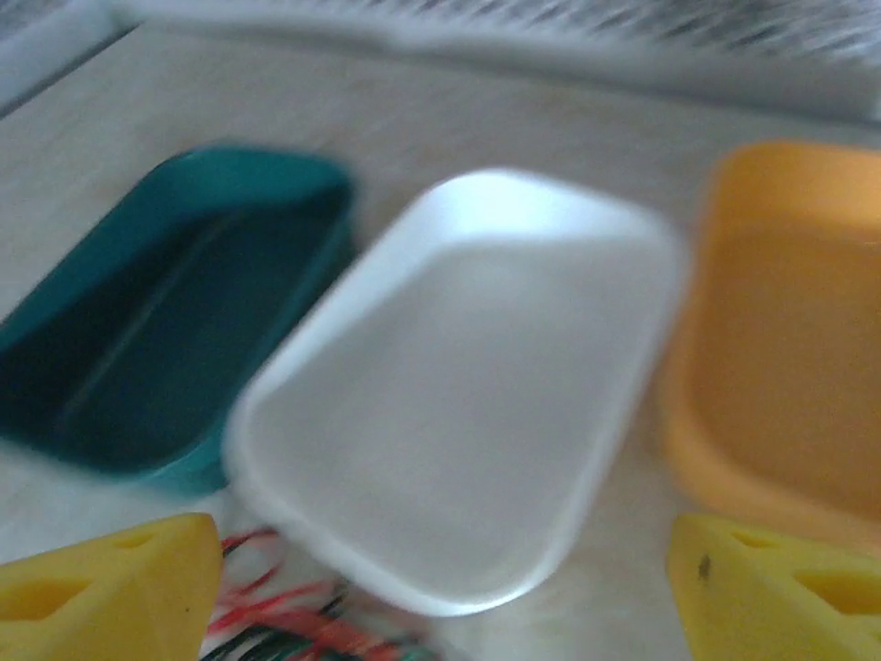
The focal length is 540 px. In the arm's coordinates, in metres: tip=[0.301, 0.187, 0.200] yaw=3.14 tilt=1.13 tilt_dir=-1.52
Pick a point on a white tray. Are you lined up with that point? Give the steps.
White tray: at (468, 400)
Where the gripper would land if lowered vertically: below the picture
Error right in the picture ≈ -0.003 m
Error up in the picture ≈ 0.142 m
Picture right, in the arm's axes = (cos(yaw), sin(yaw)) = (cos(3.14), sin(3.14)) = (-1.000, 0.002)
Picture up, in the arm's axes = (-sin(yaw), cos(yaw)) = (-0.002, -1.000)
Move = error right × picture right + error up × picture up = -0.003 × (-1.000, 0.002) + 0.142 × (-0.002, -1.000) = (0.003, -0.142) m
Target = tip + move = (0.301, 0.187) + (0.003, -0.142) = (0.304, 0.045) m
Distance to move = √(0.003² + (-0.142)²) = 0.142 m
Lined up (within 0.02 m)? 0.142 ≥ 0.02, so no
